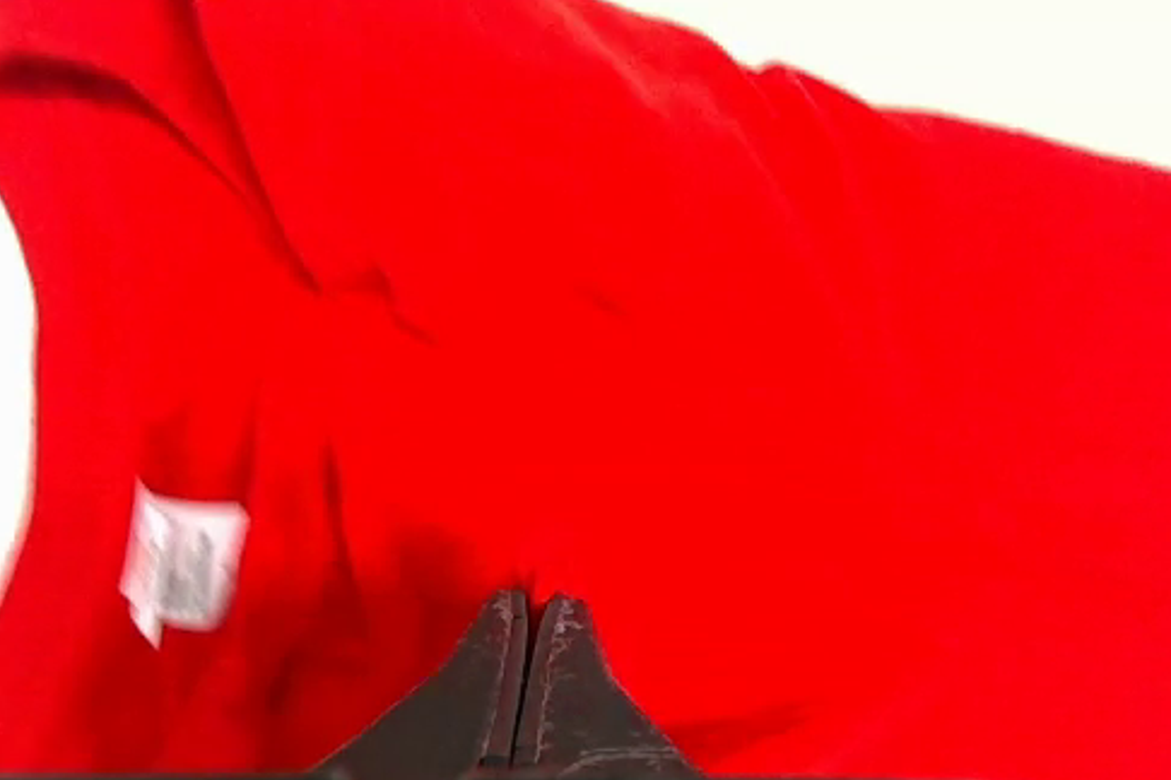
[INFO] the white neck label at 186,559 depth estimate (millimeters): 195
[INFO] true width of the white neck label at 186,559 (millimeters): 23
